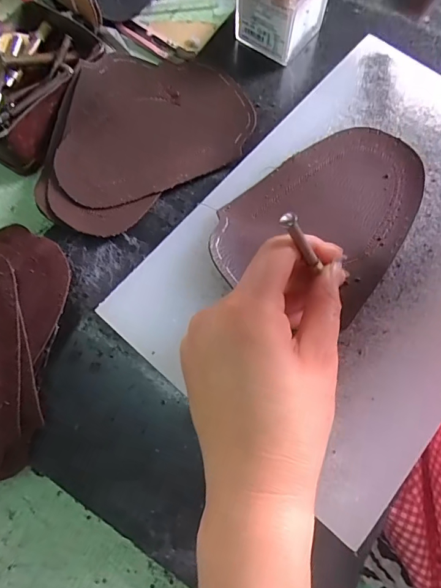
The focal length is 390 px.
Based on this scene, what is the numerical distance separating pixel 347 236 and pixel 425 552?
245 mm

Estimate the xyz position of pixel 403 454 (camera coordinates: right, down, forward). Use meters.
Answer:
(0.101, 0.088, 0.214)

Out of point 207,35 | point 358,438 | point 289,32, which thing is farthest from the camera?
point 207,35

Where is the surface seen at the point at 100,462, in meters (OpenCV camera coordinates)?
(-0.076, 0.106, 0.244)

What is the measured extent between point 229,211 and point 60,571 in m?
0.254

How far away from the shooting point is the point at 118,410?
0.254 meters

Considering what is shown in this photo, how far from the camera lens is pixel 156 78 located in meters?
0.316

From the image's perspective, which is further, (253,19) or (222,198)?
(253,19)

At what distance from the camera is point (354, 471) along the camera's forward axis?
0.214 meters

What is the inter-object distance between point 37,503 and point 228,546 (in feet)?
0.562

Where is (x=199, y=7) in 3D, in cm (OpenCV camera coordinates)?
(-2.0, -28.3, 38.3)

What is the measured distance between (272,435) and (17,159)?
0.975ft

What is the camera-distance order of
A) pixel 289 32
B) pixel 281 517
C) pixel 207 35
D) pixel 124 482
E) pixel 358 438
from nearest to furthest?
pixel 281 517 < pixel 358 438 < pixel 124 482 < pixel 289 32 < pixel 207 35

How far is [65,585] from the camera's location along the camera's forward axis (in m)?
0.244

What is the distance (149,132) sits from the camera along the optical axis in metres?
0.304

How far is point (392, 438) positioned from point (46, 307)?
0.225 m

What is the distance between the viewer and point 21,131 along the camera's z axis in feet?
1.007

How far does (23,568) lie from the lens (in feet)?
0.808

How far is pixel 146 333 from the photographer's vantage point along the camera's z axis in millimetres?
236

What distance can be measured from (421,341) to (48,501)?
0.260 m

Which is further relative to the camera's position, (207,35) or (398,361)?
(207,35)

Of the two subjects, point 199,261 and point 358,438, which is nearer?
point 358,438

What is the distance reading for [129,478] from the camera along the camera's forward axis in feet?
0.792
